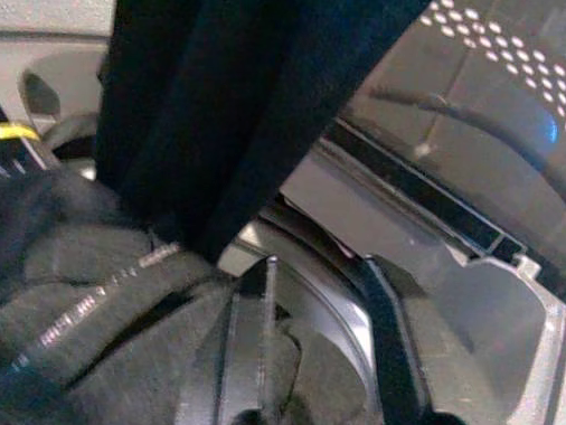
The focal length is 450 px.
Of the point at (330, 217) and the point at (101, 345), the camera is farther from the point at (330, 217).
The depth of the point at (389, 251) is 18.0 in.
The estimated distance from the point at (439, 95) to the point at (335, 258) is 7.7 in.
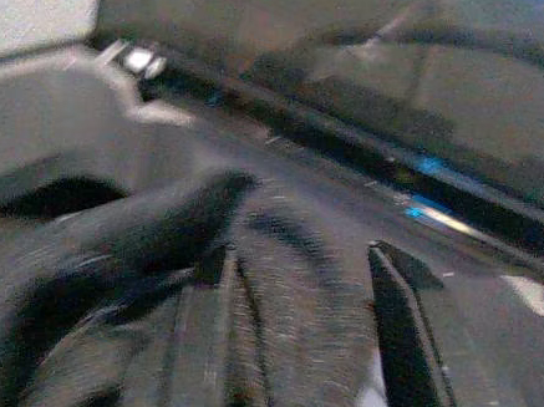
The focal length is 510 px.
Of the point at (357, 357) and the point at (481, 263), the camera is farther from the point at (481, 263).
The depth of the point at (262, 393) is 3.5 in.
The estimated distance from the point at (443, 406) to the point at (431, 370) is 0.2 in.
